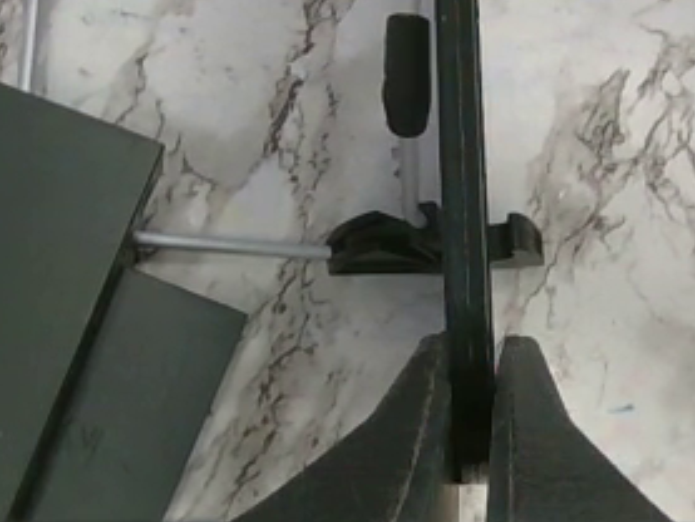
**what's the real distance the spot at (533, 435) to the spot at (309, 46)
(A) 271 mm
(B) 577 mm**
A

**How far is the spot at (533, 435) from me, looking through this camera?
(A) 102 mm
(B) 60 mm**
A

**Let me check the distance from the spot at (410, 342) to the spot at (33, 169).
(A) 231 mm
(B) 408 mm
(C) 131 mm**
C

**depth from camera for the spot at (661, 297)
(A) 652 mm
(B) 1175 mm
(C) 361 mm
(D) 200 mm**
C

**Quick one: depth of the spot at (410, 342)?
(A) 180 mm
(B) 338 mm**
B

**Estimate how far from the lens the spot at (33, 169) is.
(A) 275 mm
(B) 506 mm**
A

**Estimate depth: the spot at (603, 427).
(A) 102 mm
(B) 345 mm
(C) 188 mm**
B

